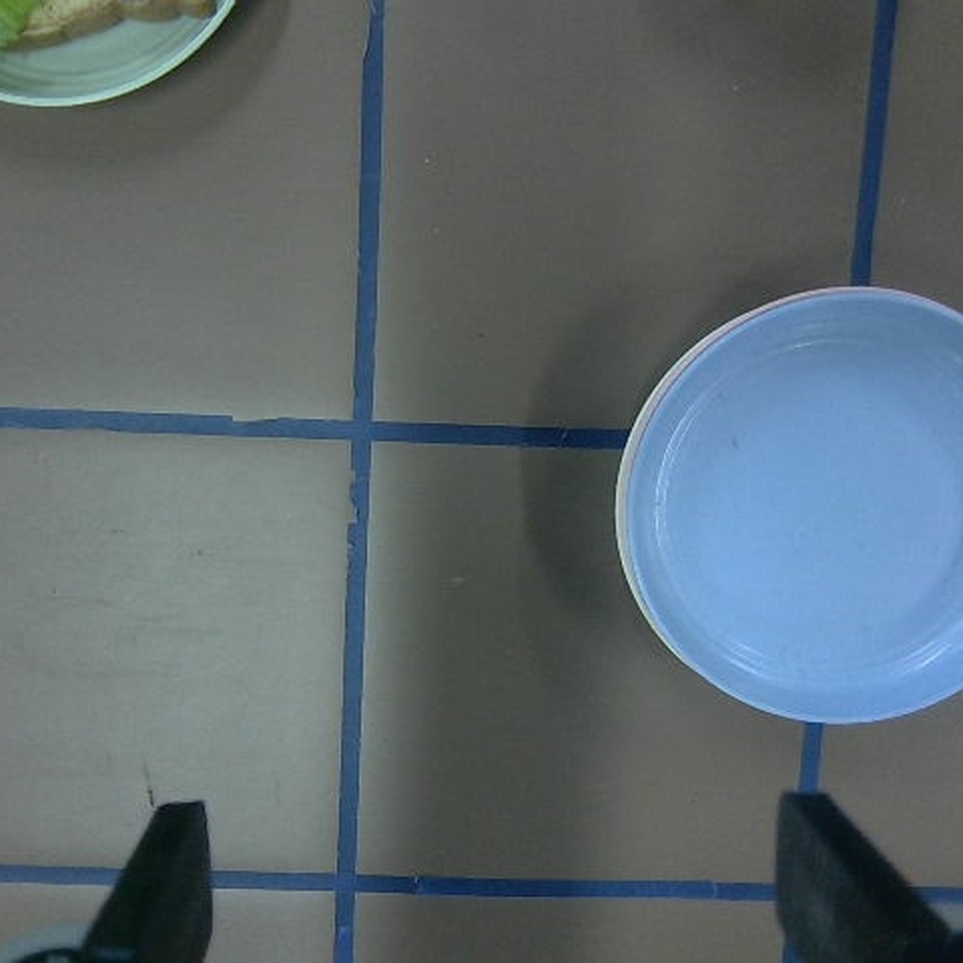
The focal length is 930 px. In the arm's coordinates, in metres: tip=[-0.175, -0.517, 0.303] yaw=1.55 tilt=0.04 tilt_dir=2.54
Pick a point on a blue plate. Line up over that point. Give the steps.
Blue plate: at (835, 476)
Where the gripper would land: (430, 551)
Gap right in the image: about 0.200 m
Gap up in the image: about 0.033 m
Image right, in the arm's axes = (cos(yaw), sin(yaw)) = (cos(1.55), sin(1.55)) = (0.021, 1.000)
Image up, in the arm's axes = (-sin(yaw), cos(yaw)) = (-1.000, 0.021)
Move = gap right * image right + gap up * image up = 0.200 * (0.021, 1.000) + 0.033 * (-1.000, 0.021) = (-0.029, 0.201) m
Target = tip + move = (-0.175, -0.517) + (-0.029, 0.201) = (-0.204, -0.316) m
Length of the move = sqrt((-0.029)^2 + 0.201^2) = 0.203 m
Already lined up (within 0.02 m)? 0.203 >= 0.02, so no
